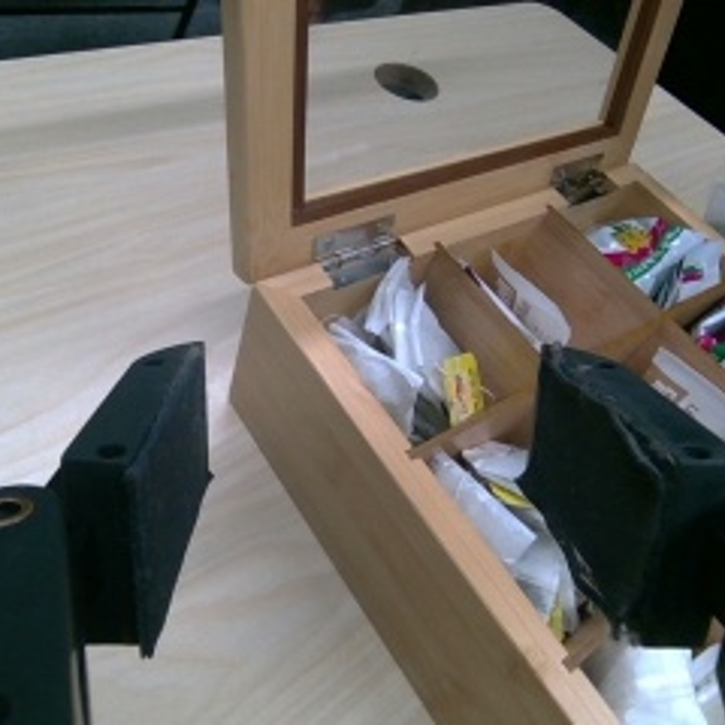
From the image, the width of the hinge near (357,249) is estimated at 1.8 centimetres.
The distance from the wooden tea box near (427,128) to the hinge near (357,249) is 5.6 centimetres.
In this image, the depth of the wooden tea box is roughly 25.6 centimetres.
